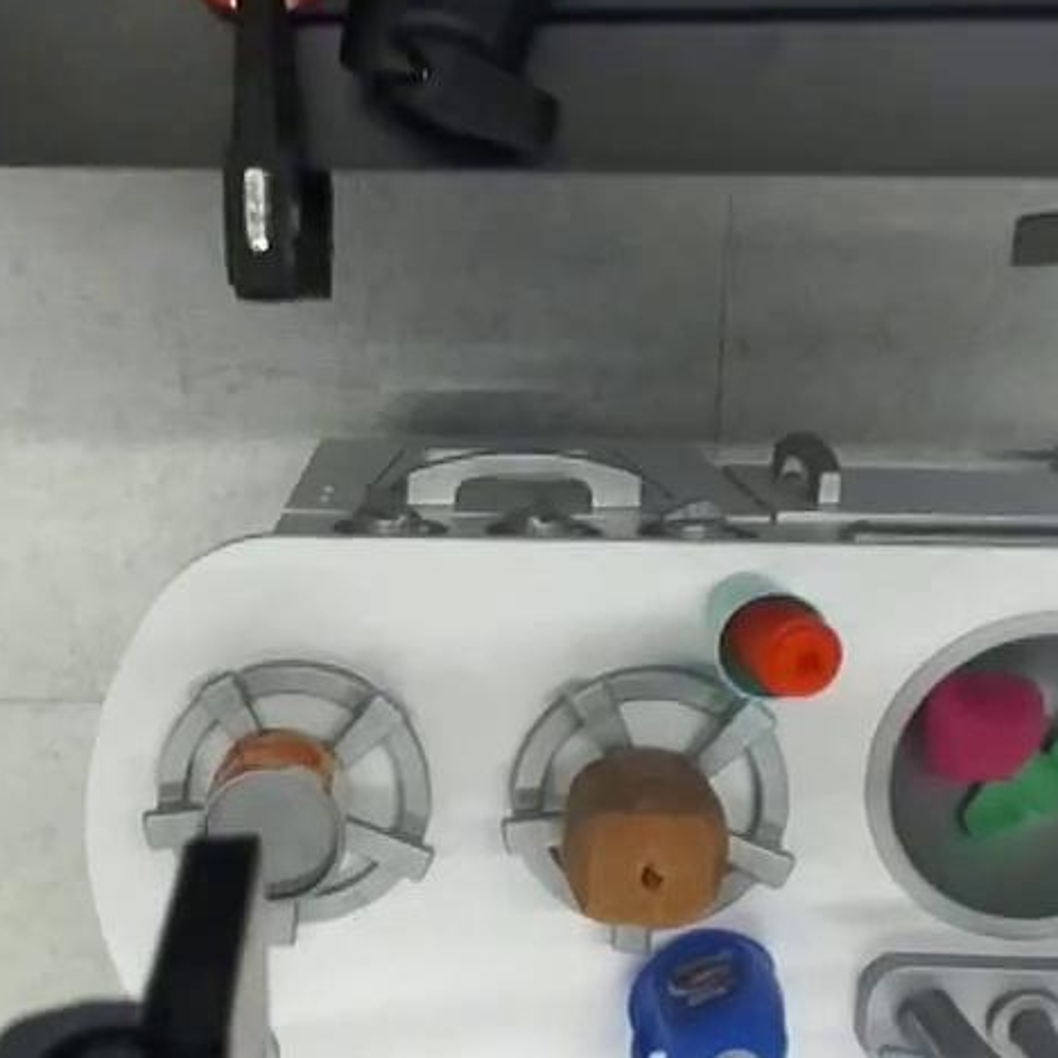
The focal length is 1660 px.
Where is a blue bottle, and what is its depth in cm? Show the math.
Pixel: (708, 1011)
Edges: (632, 1021), (785, 1013)
Apparent size = sqrt((785 - 632)**2 + (1021 - 1013)**2) = 153 px
Actual size ~ 7.4 cm
Depth = focal length * actual size / apparent size = 1660 * 7.4 / 153 = 80.3 cm
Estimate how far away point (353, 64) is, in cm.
40.1
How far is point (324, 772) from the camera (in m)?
0.763
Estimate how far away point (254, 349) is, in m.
1.203
